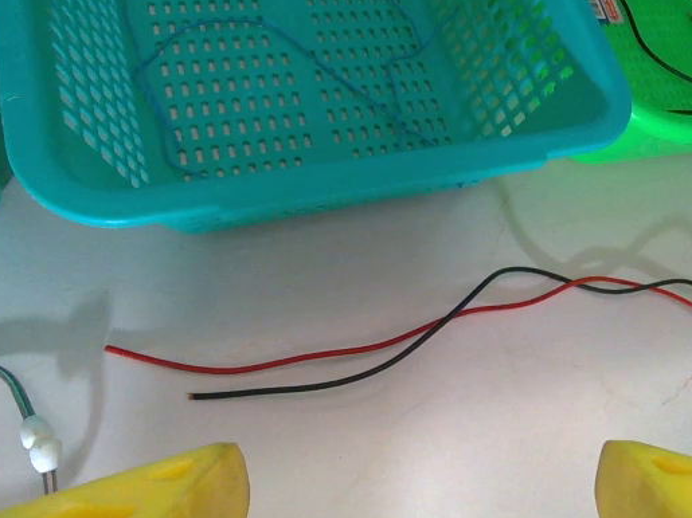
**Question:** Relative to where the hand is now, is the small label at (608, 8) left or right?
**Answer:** right

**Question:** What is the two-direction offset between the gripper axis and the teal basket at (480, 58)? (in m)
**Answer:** right: 0.039, up: 0.050

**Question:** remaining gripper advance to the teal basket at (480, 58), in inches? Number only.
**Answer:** 11.4

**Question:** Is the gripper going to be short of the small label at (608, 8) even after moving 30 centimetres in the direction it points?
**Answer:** Yes.

